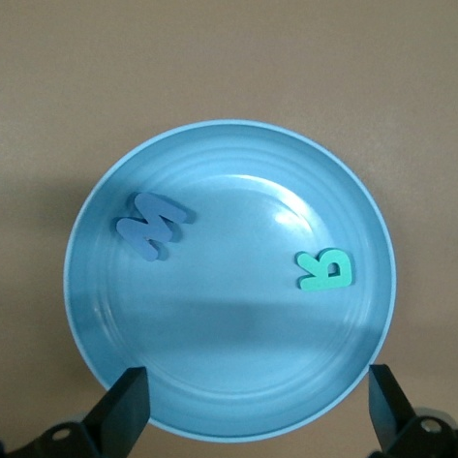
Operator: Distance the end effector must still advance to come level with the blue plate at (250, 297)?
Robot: 8.4 cm.
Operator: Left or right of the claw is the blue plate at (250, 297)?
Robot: Should be left.
